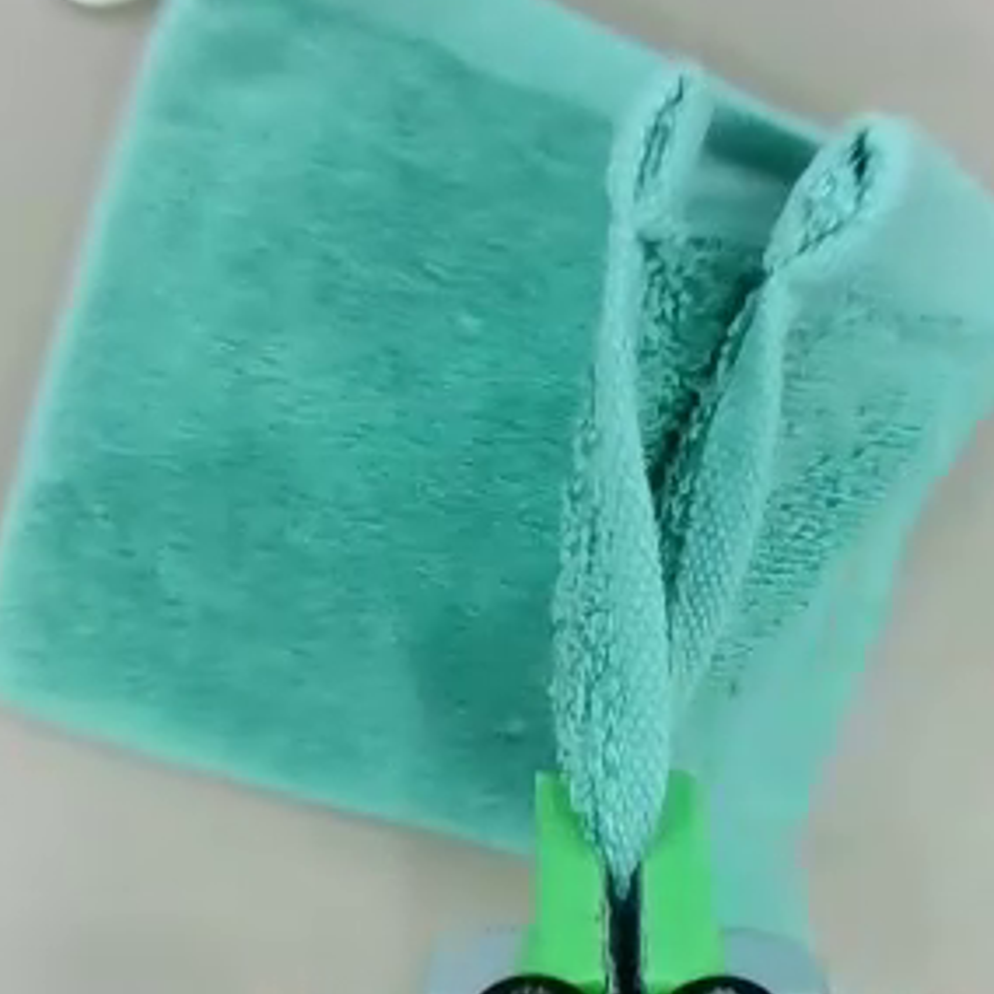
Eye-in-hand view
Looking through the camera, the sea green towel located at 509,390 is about 25.8 cm away.
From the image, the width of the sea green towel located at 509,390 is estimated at 18.5 cm.
